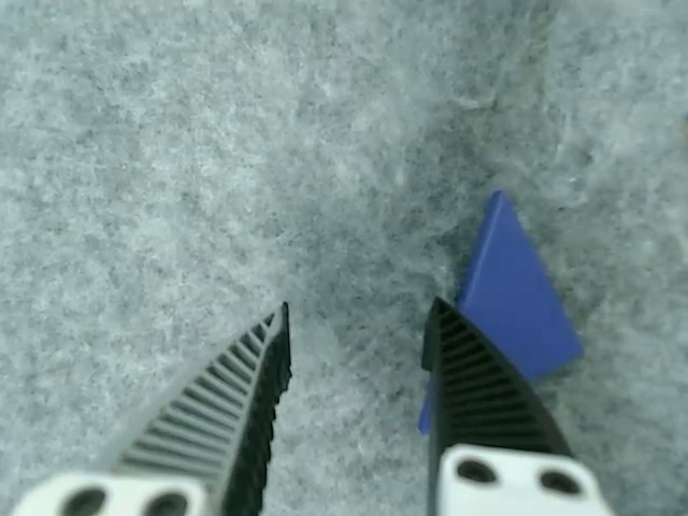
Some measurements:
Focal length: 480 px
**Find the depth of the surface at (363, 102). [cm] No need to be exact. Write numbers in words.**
Fourteen centimetres

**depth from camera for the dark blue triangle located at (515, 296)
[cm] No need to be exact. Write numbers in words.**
Thirteen centimetres

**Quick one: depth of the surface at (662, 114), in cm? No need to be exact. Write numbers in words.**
Thirteen centimetres

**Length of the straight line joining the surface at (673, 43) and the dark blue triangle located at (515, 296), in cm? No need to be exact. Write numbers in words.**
Eight centimetres

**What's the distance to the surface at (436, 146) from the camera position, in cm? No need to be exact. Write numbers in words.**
Fourteen centimetres

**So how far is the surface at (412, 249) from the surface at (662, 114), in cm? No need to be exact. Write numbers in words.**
Eight centimetres

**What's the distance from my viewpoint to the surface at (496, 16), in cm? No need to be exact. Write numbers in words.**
Thirteen centimetres

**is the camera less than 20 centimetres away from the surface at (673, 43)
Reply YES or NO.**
YES

